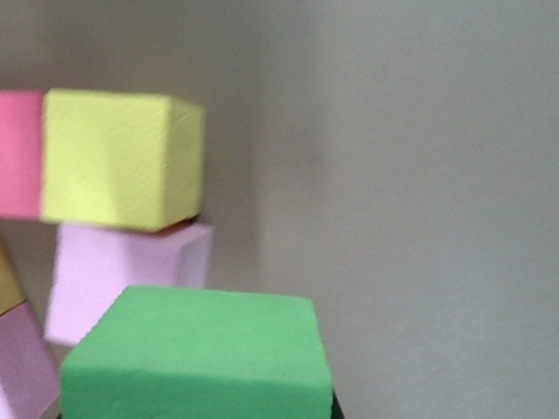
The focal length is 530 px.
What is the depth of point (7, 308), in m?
0.30
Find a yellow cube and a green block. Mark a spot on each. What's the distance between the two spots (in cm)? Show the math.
Yellow cube: pixel (121, 152), depth ≈ 23.7 cm
Green block: pixel (197, 392), depth ≈ 11.5 cm
Difference across the image ≈ 8.0 cm
Depth difference = 23.7 − 11.5 = 12.2 cm
Total distance = √(difference across the image² + depth difference²) = √(8.0² + 12.2²) = 14.6 cm
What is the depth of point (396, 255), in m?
0.28
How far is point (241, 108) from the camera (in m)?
0.29
